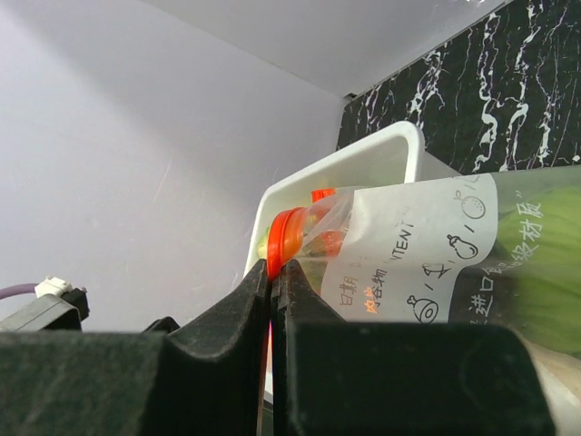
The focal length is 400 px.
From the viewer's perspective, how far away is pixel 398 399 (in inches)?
1.18

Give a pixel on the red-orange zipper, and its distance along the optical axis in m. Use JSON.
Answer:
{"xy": [283, 236], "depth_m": 0.144}

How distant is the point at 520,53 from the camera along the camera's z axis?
48.5 centimetres

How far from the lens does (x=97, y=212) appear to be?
68.5cm

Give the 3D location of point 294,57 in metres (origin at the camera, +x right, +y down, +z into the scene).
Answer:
(0.008, -0.334, 0.821)

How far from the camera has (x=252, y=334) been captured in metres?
0.092

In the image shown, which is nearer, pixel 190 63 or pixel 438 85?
pixel 438 85

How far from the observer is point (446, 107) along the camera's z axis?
581 mm

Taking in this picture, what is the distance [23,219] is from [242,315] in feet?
2.267

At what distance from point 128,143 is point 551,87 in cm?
65.1

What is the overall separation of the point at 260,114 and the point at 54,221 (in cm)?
43.5

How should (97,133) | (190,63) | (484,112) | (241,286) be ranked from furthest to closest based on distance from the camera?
(190,63)
(97,133)
(484,112)
(241,286)

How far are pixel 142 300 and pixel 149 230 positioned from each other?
126 millimetres

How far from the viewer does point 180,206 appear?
2.445 ft

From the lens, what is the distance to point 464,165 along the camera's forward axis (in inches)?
20.26

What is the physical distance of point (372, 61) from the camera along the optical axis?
76.8 centimetres

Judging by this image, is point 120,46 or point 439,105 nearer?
point 439,105

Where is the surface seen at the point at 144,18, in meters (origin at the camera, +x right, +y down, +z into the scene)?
(-0.277, -0.378, 0.749)
